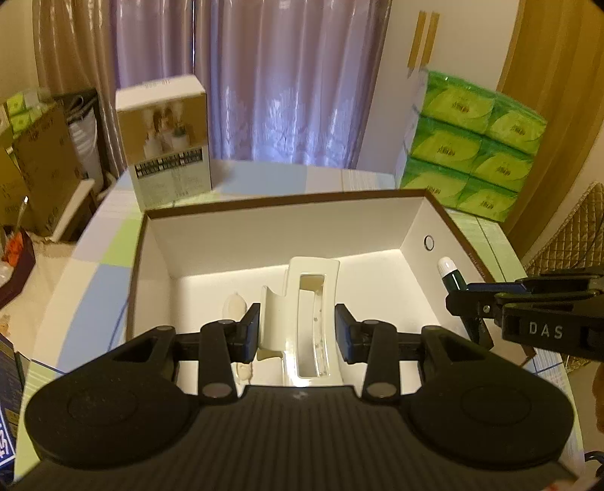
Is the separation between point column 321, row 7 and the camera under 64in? Yes
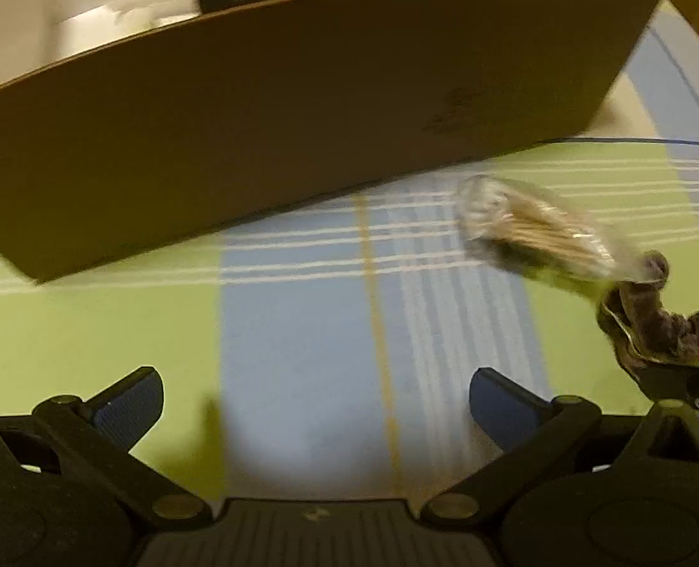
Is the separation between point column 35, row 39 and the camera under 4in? No
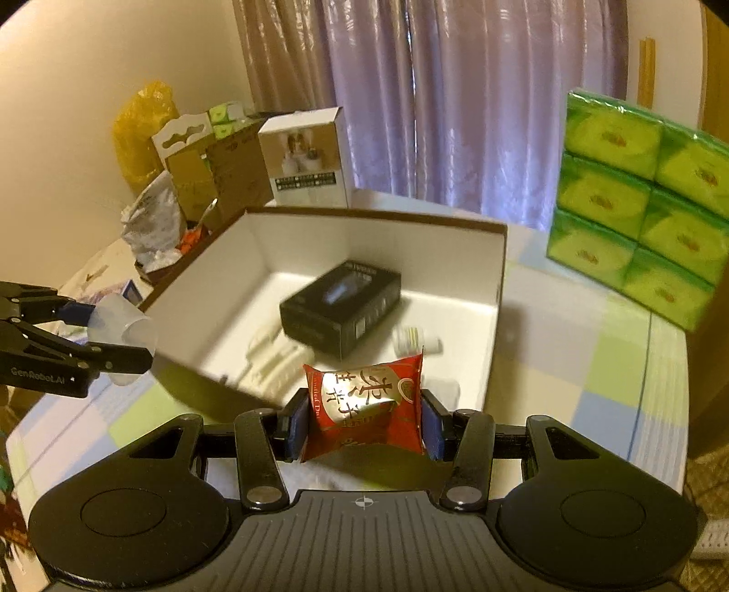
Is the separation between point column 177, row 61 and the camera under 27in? No
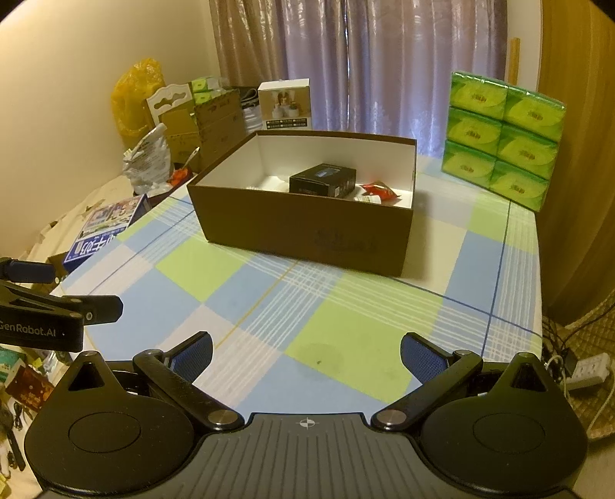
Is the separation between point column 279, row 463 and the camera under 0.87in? No
